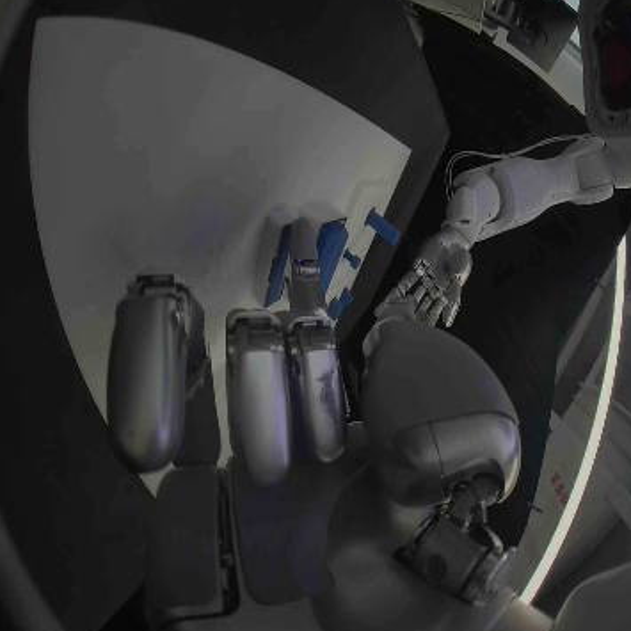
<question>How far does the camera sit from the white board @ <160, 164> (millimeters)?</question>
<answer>Around 82 millimeters</answer>
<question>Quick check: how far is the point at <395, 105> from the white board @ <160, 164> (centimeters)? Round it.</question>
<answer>Around 25 centimeters</answer>
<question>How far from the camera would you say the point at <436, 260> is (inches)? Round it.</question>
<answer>Around 15 inches</answer>
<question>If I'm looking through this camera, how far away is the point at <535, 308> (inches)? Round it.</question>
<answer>Around 32 inches</answer>
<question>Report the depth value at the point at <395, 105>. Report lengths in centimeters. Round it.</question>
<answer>Around 22 centimeters</answer>
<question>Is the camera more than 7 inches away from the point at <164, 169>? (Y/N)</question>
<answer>N</answer>
